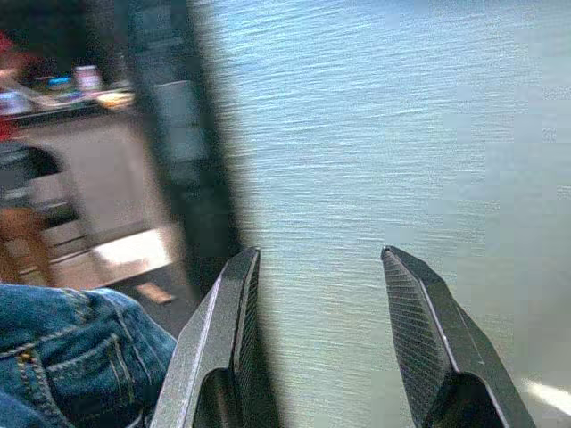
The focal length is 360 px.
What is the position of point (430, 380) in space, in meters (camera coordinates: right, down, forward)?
(0.030, 0.035, 0.074)

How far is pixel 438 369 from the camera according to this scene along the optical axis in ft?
0.232

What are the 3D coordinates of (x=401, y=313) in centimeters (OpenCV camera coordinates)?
(3.0, 2.7, 9.6)

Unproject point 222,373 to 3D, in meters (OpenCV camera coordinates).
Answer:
(-0.012, 0.030, 0.067)

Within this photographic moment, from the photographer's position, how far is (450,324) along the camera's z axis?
0.073 m

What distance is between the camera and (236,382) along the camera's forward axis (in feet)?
0.224

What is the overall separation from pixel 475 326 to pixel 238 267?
0.179ft

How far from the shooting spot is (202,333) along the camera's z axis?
0.073 meters

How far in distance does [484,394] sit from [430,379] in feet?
0.040

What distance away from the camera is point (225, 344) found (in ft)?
0.233

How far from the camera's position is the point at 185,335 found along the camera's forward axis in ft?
0.244

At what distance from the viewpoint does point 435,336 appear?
7.2cm

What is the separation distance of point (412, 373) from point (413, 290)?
0.020 meters

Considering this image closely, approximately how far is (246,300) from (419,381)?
0.140ft

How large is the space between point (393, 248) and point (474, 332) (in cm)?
3.6

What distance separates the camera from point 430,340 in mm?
75

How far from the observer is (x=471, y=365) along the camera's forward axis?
0.066 m

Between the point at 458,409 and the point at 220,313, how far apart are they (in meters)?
0.051
